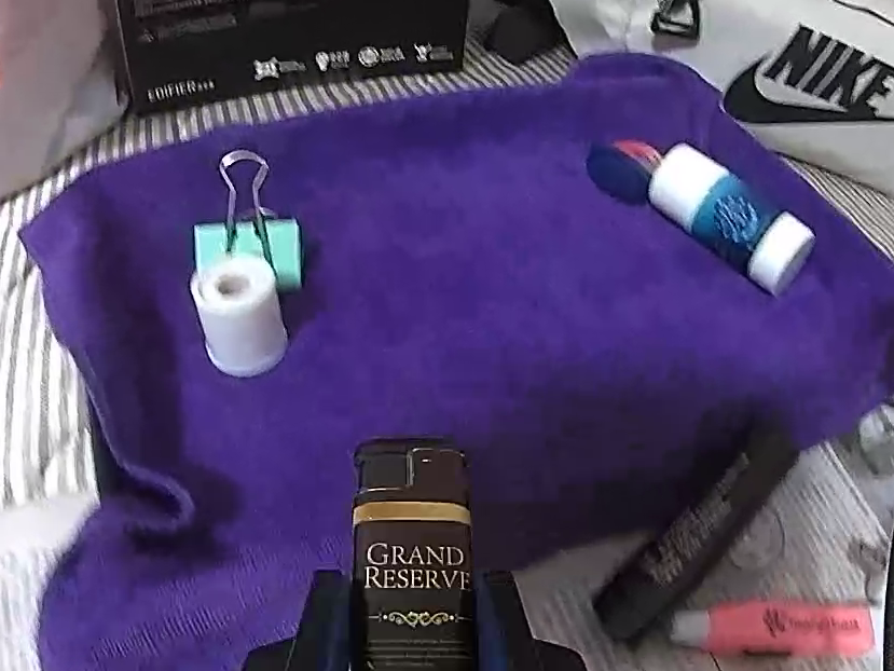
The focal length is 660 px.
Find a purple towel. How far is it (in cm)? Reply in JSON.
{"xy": [477, 299], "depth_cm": 25.5}
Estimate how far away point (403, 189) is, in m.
0.29
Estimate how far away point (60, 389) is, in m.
0.23
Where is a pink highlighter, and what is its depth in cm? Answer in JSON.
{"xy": [765, 625], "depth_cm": 17.2}
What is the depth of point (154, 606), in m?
0.14
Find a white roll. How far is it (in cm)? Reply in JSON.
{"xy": [244, 328], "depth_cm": 21.4}
